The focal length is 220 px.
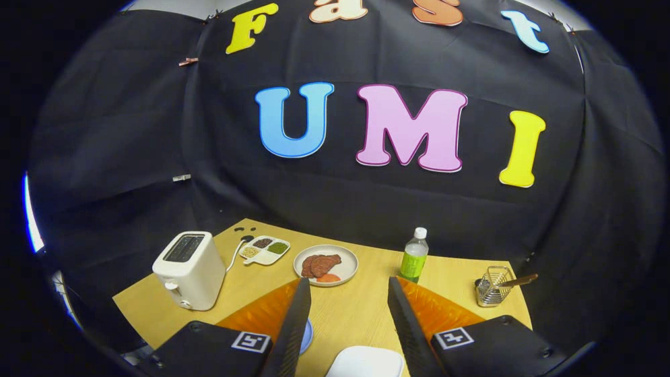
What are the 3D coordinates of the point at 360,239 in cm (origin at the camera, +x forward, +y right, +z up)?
(85.0, 10.0, -23.0)

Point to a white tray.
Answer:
[364,370]

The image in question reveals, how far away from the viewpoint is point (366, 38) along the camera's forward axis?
1.962 feet

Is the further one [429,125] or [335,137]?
[335,137]

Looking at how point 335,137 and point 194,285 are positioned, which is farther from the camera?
point 335,137

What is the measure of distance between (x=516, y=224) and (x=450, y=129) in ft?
1.602

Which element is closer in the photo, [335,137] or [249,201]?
[335,137]

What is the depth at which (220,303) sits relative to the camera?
46.5 cm

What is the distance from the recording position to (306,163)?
0.830 meters

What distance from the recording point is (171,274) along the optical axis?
36.0 cm

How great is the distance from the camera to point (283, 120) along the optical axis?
804 mm

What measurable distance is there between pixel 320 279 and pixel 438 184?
512mm

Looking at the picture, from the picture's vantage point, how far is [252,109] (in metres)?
0.842

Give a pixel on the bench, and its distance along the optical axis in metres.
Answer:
(357, 321), 0.438 metres

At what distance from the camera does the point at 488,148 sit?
0.586 meters

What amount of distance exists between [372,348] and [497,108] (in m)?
0.848

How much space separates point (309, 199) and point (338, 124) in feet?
1.155

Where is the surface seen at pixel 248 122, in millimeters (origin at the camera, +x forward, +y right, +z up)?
(870, -380, 328)

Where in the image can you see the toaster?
[190,269]

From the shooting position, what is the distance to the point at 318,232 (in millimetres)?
912
